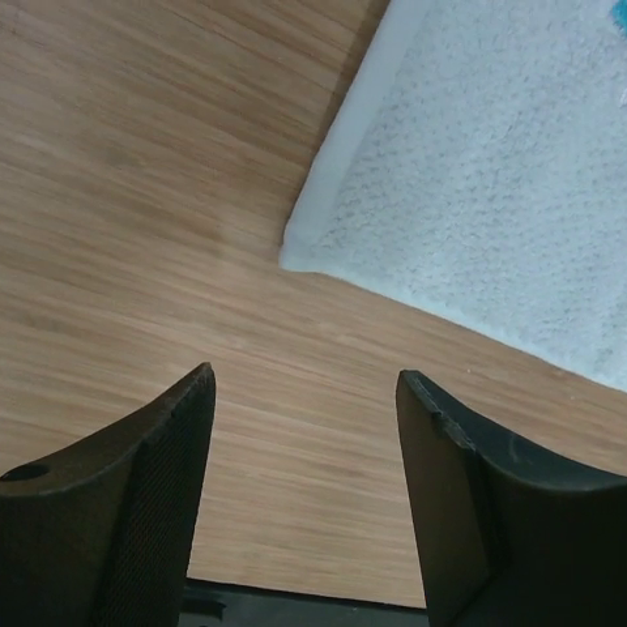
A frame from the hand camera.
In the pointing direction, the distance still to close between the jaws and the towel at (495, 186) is six centimetres.
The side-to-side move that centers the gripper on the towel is six centimetres right.
